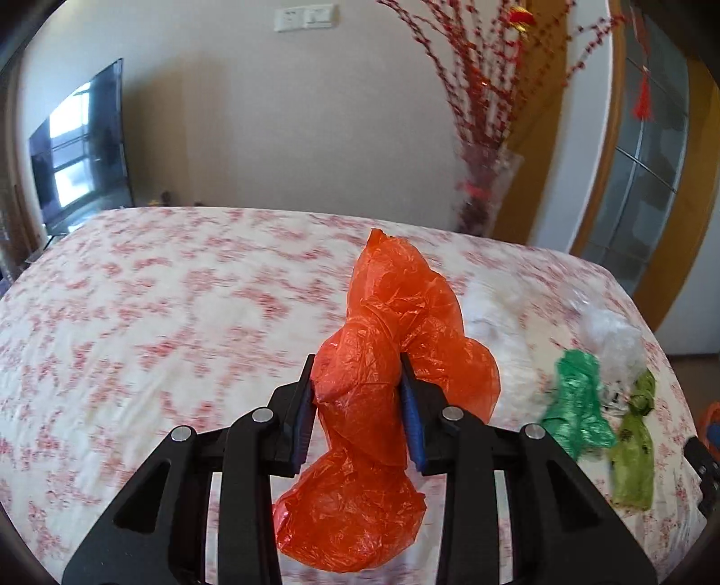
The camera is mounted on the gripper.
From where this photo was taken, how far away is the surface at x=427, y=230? about 40.8 cm
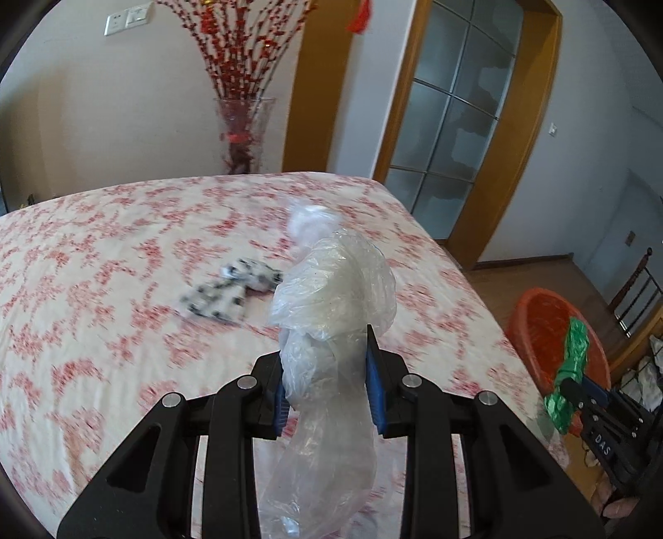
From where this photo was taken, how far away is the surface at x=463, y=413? about 6.2 cm
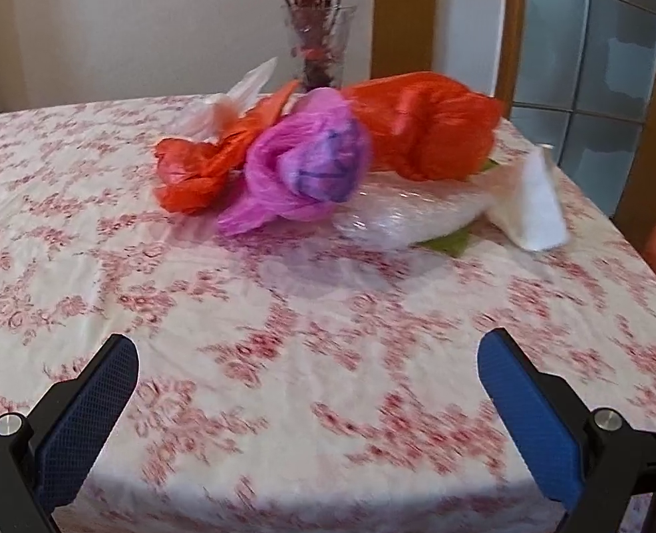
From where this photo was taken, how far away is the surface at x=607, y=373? about 20.5 cm
